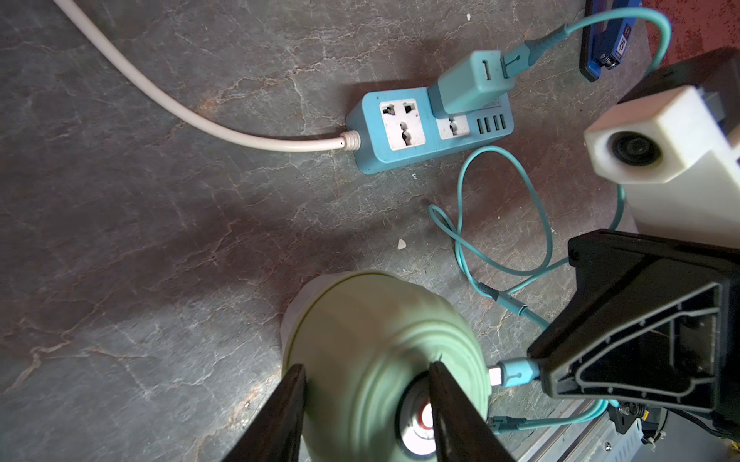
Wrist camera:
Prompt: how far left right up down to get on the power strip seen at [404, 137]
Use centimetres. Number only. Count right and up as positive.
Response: (2.9, 5.6)

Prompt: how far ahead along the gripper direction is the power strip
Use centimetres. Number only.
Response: 14.7

